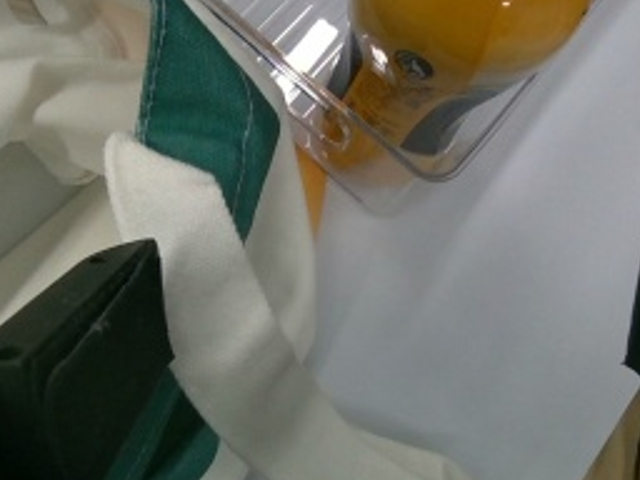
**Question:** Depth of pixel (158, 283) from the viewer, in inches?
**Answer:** Roughly 3.5 in.

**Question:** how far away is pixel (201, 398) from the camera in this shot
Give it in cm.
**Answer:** Looks like 11.1 cm.

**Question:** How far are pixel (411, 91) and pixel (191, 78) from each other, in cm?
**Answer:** Close to 5.9 cm.

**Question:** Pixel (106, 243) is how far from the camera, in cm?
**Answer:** Pixel (106, 243) sits about 22.9 cm away.

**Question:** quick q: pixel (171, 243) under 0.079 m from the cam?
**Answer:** no

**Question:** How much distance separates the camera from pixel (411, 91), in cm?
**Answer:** Its depth is about 14.6 cm.

